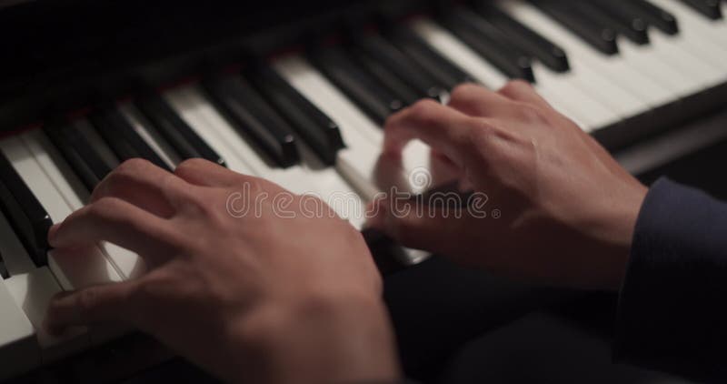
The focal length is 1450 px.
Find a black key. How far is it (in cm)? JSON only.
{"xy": [299, 112], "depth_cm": 82.5}
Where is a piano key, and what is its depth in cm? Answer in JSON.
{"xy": [259, 167], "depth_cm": 78.8}
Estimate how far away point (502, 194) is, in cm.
72.7
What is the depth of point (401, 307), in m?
0.84
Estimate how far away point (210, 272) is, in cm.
65.8
